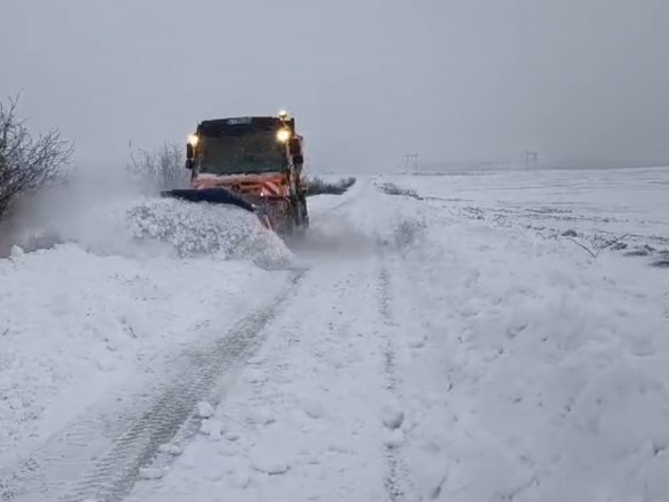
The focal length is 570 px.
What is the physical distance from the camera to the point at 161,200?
11.4m

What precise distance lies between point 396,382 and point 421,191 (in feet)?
160

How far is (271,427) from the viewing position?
4.34 metres

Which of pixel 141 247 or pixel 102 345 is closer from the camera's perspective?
pixel 102 345

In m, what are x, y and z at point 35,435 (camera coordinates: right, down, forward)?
(-2.21, 1.37, 4.14)

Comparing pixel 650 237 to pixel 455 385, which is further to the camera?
pixel 650 237

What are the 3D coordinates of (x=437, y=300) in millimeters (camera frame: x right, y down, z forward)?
(1354, 657, 7720)

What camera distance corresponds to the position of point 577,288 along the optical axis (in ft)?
18.8

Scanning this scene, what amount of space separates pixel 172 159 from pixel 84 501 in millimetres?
38024

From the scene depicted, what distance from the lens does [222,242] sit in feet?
36.1

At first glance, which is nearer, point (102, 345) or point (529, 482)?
point (529, 482)

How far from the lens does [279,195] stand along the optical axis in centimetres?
1275

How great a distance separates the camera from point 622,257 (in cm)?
851

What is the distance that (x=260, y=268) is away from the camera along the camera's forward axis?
10.7 m

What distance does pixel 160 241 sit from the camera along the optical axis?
10.7 m

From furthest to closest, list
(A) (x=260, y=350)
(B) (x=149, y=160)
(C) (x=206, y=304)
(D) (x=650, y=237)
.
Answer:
(B) (x=149, y=160) → (D) (x=650, y=237) → (C) (x=206, y=304) → (A) (x=260, y=350)

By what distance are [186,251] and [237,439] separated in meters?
7.08

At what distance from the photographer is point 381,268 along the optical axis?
1106cm

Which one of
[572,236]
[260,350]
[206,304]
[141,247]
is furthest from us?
[572,236]

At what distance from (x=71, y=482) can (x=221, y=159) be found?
1020 cm

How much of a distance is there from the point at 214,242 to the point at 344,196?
30.9 m

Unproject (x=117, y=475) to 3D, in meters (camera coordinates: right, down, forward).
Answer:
(-1.39, 1.44, 3.62)

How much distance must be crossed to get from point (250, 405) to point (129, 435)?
977 millimetres
